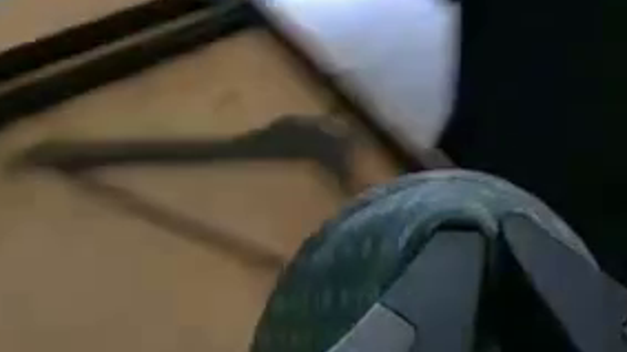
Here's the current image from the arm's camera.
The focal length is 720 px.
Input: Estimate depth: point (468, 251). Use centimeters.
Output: 9 cm
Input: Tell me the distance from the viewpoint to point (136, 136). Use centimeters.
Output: 71 cm
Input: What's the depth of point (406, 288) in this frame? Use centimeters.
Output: 8 cm
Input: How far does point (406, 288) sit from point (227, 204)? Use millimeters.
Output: 591 mm
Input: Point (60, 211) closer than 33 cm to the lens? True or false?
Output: false
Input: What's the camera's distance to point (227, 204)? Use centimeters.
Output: 66 cm
